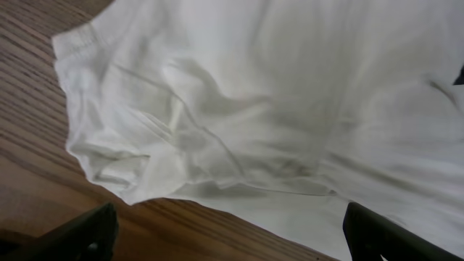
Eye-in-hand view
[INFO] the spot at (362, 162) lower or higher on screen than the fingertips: higher
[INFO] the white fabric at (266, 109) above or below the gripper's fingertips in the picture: above
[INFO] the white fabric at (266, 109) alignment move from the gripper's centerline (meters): 0.027 right; 0.007 up
